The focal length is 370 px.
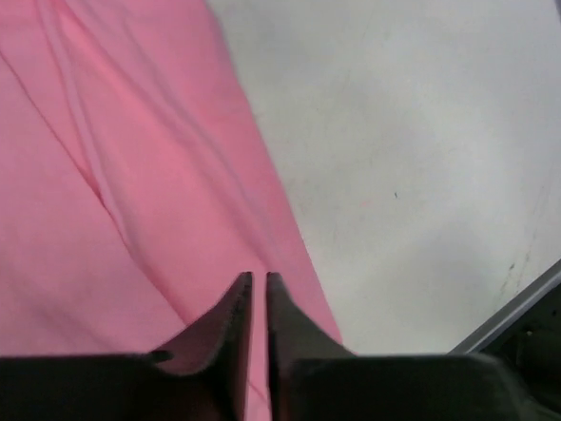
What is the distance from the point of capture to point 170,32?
0.907 feet

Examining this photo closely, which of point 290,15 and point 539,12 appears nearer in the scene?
point 290,15

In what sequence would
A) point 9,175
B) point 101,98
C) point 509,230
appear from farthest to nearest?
point 509,230 > point 101,98 > point 9,175

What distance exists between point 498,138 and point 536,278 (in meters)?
0.163

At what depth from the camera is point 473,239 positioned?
37.7cm

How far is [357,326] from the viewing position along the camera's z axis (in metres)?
0.321

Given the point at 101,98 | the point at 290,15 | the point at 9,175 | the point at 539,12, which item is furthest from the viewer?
the point at 539,12

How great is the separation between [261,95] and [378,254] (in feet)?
0.563

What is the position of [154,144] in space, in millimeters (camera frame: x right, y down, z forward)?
(-91, -47, 267)

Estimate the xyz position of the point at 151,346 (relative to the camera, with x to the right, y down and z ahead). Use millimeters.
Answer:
(-91, 96, 259)

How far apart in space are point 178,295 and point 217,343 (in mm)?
199

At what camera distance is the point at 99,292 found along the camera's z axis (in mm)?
249

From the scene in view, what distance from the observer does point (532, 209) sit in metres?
0.413

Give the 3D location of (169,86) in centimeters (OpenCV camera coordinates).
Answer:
(-8.2, -9.1, 27.4)

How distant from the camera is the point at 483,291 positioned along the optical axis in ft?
1.242

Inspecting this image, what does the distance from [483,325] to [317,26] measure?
1.097 feet

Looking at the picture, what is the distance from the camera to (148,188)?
0.264m

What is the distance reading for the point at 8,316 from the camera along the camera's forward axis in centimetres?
22.9

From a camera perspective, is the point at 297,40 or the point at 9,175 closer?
the point at 9,175

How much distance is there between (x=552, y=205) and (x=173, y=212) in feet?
1.392

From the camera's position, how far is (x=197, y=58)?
0.283m

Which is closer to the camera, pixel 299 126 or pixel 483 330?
pixel 299 126

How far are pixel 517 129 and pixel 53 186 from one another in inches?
17.83
